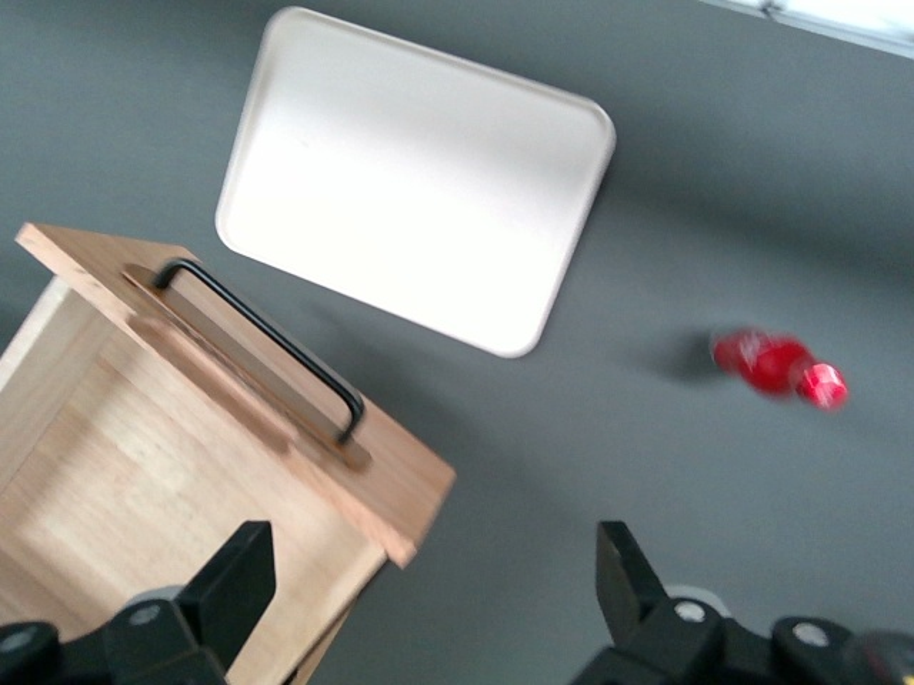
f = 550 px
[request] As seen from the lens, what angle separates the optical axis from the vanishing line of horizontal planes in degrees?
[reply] 80
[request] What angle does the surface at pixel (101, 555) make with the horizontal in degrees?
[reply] 3
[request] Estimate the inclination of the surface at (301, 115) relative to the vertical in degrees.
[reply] 90
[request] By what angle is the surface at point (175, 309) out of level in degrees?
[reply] 90
